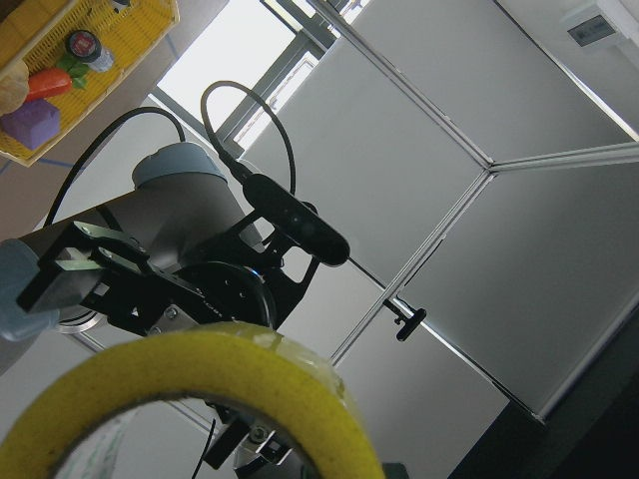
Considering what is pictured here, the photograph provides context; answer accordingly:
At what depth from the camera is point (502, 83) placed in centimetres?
278.0

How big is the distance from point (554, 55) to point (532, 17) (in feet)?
0.94

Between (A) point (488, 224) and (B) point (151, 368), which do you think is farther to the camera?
(A) point (488, 224)

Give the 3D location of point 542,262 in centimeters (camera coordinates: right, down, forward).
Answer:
(138.8, 13.4, 288.3)

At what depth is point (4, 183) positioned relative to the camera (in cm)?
92.7

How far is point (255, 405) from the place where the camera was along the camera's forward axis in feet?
0.35

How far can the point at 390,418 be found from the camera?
8.976 ft

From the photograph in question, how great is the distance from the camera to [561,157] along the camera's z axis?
1105mm

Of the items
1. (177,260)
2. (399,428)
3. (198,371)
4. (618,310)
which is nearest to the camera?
(198,371)

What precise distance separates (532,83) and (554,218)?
0.83 m

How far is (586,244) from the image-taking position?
2907 millimetres

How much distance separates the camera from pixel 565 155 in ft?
3.58

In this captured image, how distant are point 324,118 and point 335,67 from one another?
299 millimetres

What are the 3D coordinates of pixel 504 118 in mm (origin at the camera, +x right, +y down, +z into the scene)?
(1117, -745, 2797)

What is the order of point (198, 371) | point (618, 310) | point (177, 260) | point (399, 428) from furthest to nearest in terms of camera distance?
point (618, 310) → point (399, 428) → point (177, 260) → point (198, 371)

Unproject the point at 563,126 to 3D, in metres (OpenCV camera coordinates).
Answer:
(1.495, -0.707, 2.835)

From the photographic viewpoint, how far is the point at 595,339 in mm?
2945

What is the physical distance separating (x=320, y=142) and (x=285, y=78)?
0.46m

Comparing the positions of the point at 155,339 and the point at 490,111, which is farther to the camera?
the point at 490,111

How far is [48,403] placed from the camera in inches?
4.38

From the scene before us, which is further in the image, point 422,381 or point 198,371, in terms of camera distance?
point 422,381

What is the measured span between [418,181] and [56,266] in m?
2.73

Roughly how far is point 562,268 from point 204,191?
2970mm
